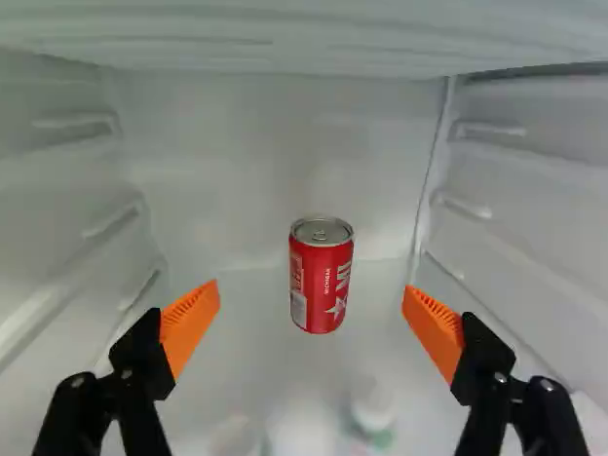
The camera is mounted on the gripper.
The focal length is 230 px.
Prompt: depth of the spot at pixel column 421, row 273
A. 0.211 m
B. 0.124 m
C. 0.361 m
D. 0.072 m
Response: C

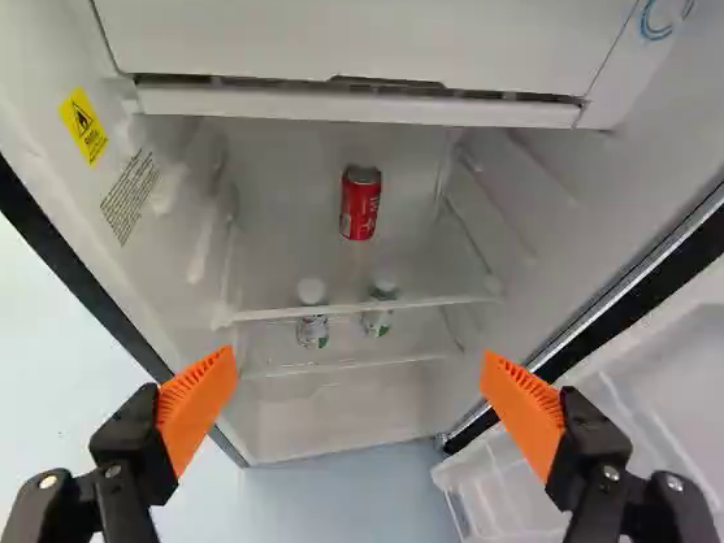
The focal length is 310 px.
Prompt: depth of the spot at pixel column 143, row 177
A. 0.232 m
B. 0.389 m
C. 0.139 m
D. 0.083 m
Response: A

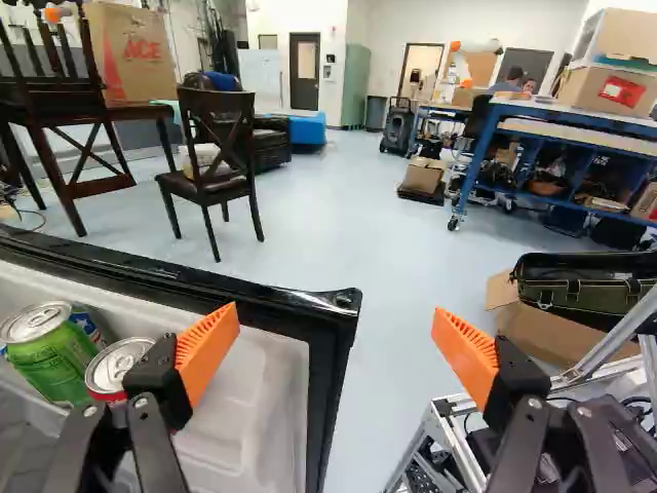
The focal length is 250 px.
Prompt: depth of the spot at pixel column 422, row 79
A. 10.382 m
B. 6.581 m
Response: B

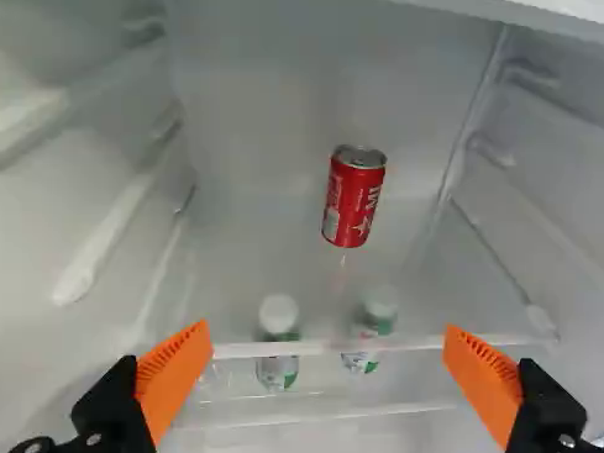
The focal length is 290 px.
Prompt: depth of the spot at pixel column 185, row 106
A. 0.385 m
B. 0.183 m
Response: A

